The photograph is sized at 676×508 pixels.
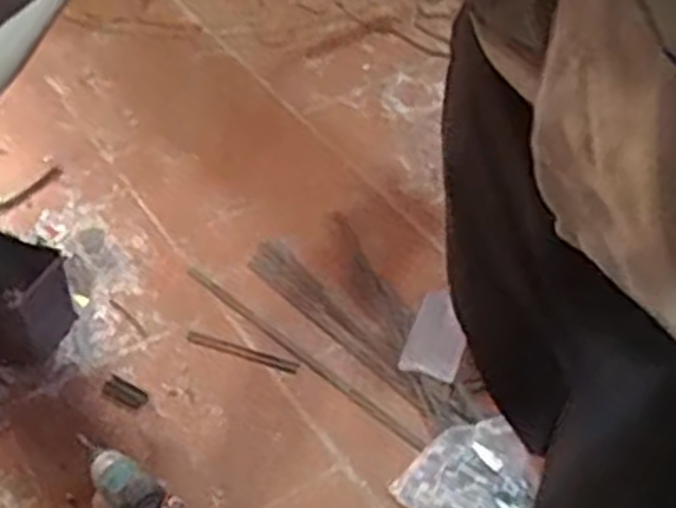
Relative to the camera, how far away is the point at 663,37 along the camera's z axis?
253 millimetres

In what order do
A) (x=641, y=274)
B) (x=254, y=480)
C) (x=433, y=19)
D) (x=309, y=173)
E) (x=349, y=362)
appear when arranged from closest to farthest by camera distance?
(x=641, y=274), (x=254, y=480), (x=349, y=362), (x=309, y=173), (x=433, y=19)

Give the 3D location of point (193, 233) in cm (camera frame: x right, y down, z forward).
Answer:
(-28.6, -3.8, 187.0)

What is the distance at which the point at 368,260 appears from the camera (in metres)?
1.753

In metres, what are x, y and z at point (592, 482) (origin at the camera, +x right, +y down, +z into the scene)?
(0.164, 0.146, 0.586)

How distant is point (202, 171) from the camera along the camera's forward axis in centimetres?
200.3

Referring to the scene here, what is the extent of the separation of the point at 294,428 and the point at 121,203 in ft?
2.282

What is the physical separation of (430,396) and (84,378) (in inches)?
23.02

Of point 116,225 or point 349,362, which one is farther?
point 116,225

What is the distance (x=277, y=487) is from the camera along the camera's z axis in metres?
1.366

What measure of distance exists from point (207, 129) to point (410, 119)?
17.77 inches

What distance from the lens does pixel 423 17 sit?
2438 millimetres

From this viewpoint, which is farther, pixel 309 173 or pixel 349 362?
pixel 309 173

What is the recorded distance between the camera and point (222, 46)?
231.8cm

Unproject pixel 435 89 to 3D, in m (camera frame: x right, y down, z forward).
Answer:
(0.225, -0.377, 2.199)

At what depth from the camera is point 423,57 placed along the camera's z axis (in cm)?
230.7

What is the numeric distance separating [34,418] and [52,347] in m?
0.163

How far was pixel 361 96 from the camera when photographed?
2201 mm

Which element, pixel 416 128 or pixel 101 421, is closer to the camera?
pixel 101 421

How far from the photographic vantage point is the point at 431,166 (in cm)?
197.7

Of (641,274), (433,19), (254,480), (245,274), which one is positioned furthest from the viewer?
(433,19)

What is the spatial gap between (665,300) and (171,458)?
3.901 ft

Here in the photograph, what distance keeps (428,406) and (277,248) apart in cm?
48.1
